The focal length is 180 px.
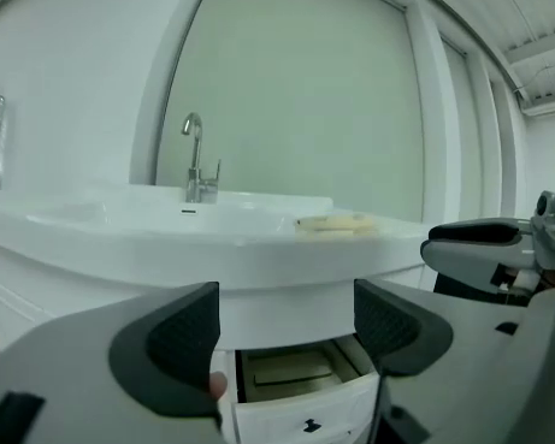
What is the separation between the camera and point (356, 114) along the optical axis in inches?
31.35

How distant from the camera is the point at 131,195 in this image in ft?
1.698

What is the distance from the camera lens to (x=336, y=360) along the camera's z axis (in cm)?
44.6

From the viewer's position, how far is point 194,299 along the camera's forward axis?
0.237ft

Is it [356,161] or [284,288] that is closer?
[284,288]

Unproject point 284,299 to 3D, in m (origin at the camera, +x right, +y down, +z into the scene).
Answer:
(0.007, 0.085, 0.196)

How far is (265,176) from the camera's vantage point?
77.2 cm

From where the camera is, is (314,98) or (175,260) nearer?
(175,260)

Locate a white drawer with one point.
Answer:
[301,415]

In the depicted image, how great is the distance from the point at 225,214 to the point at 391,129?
101.5 cm

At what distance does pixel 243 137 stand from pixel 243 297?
0.706m

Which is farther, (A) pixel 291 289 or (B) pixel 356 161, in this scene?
(B) pixel 356 161

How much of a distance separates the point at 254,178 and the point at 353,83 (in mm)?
757

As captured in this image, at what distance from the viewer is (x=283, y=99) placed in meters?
0.721

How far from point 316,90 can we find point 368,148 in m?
0.412

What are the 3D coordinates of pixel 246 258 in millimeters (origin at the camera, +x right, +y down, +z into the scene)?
(-28, 33, 166)

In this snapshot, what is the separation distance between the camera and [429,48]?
26.34 inches

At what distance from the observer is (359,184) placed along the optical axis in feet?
2.831
